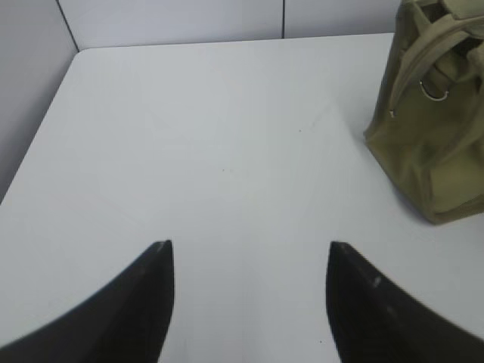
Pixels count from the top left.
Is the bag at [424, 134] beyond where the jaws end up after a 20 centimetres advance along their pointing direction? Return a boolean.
true
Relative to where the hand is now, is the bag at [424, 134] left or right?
right
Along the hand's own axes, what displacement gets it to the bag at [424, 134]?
right 18.9 centimetres; down 3.2 centimetres; forward 28.6 centimetres
